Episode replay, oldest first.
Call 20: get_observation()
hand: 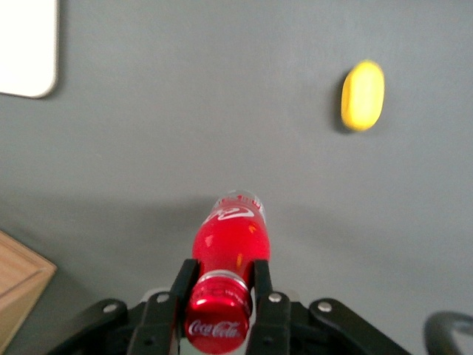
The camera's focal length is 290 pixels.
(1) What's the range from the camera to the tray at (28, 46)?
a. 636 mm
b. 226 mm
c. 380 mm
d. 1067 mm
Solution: c. 380 mm
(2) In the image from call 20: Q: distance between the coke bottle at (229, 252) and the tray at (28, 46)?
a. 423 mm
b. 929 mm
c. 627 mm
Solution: a. 423 mm
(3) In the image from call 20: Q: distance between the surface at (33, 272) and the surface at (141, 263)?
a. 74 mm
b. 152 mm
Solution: b. 152 mm
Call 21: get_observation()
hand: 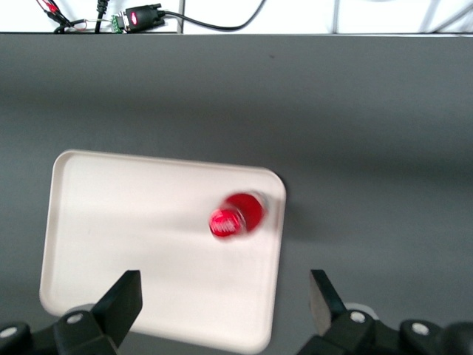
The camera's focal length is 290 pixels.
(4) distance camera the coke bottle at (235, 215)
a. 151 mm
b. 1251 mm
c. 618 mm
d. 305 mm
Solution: d. 305 mm
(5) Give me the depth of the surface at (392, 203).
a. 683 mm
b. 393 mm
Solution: b. 393 mm
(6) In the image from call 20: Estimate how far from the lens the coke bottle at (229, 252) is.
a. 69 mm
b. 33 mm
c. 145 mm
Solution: c. 145 mm
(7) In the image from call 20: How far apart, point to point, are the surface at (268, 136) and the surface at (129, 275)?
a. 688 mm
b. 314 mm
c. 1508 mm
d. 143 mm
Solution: b. 314 mm
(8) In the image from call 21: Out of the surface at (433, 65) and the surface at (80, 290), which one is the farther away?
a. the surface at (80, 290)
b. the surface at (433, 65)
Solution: a. the surface at (80, 290)
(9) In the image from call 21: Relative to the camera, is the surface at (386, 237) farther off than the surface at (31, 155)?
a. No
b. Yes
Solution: a. No
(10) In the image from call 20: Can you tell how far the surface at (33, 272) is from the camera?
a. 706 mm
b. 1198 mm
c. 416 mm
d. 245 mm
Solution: c. 416 mm
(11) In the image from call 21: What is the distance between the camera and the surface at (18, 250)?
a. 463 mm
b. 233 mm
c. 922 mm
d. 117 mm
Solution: a. 463 mm
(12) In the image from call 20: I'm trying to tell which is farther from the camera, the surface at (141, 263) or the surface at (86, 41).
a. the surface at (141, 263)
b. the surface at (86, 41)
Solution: a. the surface at (141, 263)
